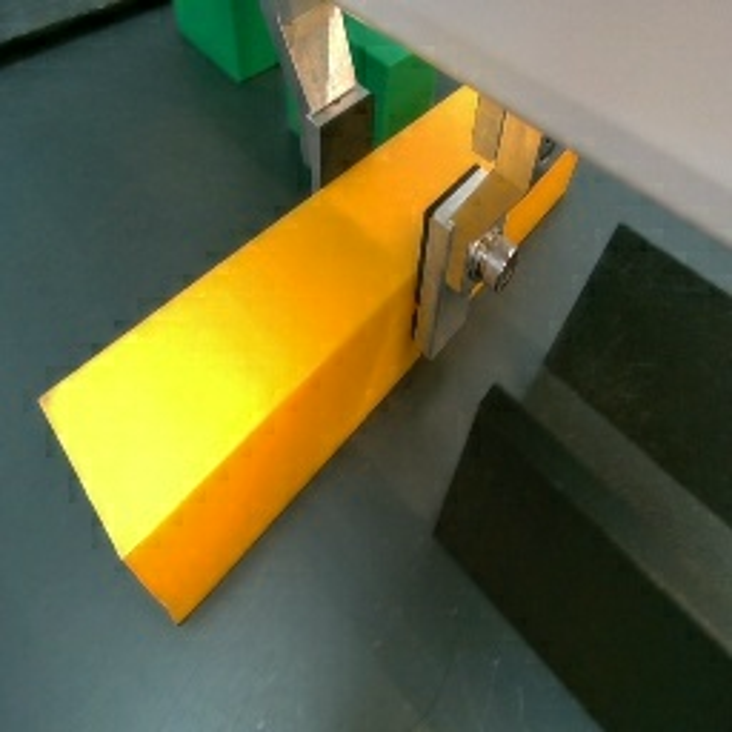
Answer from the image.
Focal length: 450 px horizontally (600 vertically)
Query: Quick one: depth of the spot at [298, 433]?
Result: 10.9 cm.
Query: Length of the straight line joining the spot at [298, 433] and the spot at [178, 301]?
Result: 3.8 cm.
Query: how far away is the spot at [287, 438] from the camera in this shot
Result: 10.6 cm.
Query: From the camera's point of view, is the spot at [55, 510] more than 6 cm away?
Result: Yes.
